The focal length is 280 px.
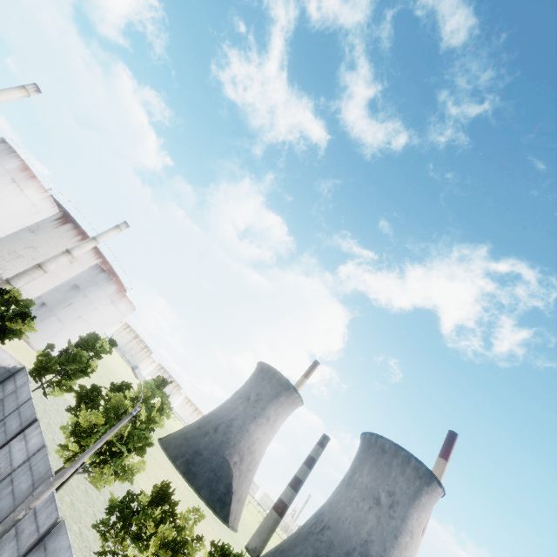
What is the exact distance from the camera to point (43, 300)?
52.0 m

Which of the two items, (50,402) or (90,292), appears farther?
(90,292)

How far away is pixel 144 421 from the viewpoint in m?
19.2

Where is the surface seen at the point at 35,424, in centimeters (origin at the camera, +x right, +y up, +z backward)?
(-1666, -999, -1908)

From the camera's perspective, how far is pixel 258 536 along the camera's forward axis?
79.1 m

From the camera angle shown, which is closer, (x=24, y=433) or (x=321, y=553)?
(x=24, y=433)

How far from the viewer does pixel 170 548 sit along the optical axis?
1437 centimetres

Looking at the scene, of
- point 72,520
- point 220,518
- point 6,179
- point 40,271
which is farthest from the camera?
point 220,518

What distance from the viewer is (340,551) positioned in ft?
205

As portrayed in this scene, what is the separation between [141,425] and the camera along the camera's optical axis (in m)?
19.3

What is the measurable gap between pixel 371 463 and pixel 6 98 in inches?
4273

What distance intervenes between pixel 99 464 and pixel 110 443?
1271 millimetres

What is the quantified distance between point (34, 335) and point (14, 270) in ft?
123

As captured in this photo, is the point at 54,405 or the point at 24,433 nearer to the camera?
the point at 24,433

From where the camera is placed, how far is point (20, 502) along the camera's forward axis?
14828 millimetres

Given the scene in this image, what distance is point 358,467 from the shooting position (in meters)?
78.8

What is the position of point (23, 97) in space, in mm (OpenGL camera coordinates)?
(-39554, 28099, -43125)

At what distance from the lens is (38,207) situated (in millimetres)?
46656

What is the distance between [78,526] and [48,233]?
81125 mm

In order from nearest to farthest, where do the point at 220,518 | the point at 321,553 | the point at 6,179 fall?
the point at 6,179
the point at 321,553
the point at 220,518

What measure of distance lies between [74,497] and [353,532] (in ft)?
221

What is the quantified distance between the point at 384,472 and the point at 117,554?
7911 cm

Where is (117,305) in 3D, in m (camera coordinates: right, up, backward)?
(-33.12, -5.47, -57.44)
